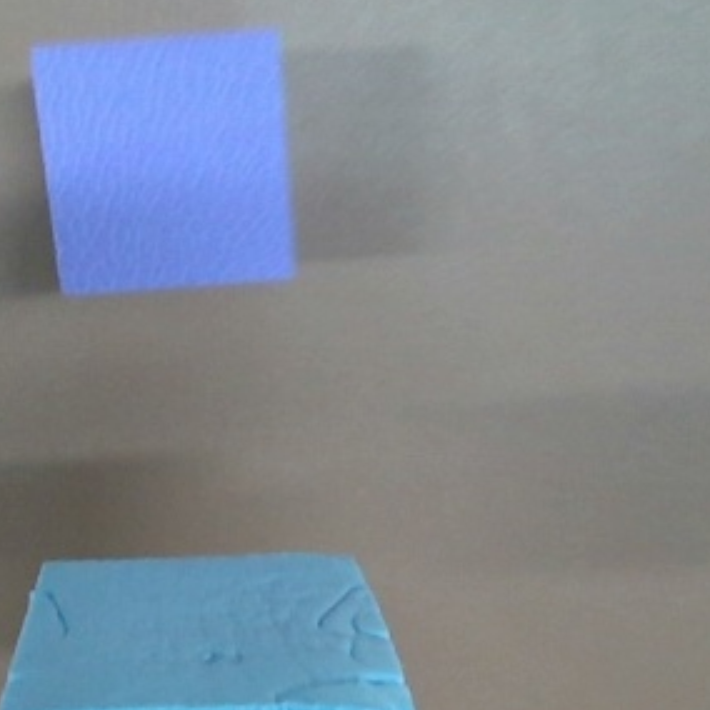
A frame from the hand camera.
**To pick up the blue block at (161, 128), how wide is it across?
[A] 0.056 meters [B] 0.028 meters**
[A] 0.056 meters

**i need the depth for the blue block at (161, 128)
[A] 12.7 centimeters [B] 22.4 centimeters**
[B] 22.4 centimeters

